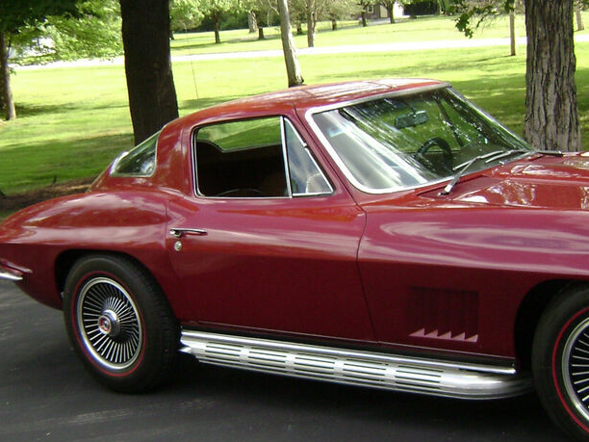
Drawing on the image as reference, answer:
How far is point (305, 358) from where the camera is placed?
491 cm

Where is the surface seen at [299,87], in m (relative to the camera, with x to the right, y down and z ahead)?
(0.03, -0.77, 5.78)

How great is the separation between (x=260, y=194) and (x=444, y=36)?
191ft

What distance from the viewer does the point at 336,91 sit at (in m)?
5.53

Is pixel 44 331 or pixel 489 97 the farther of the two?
pixel 489 97

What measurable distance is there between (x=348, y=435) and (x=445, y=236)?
110cm

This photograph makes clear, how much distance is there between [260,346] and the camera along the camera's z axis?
16.8 ft

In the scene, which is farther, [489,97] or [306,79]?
[306,79]

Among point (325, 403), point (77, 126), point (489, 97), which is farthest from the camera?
point (77, 126)

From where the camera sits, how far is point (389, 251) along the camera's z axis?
14.8 ft

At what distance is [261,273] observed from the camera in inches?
198

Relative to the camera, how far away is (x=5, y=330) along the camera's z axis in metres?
7.57

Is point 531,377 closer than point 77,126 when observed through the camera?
Yes

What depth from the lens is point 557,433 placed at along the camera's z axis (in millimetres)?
4412

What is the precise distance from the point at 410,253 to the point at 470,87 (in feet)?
82.4

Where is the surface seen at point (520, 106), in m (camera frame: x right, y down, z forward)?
(5.26, -2.67, 22.95)

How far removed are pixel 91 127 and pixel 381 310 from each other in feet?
87.5

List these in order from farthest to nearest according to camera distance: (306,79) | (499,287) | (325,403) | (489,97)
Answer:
(306,79) → (489,97) → (325,403) → (499,287)

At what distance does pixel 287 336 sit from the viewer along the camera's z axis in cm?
506

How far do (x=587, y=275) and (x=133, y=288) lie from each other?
268 cm

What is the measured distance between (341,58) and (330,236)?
44117 mm

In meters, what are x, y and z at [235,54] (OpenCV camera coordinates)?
(-3.60, -10.27, 62.36)

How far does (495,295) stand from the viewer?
4.19 m
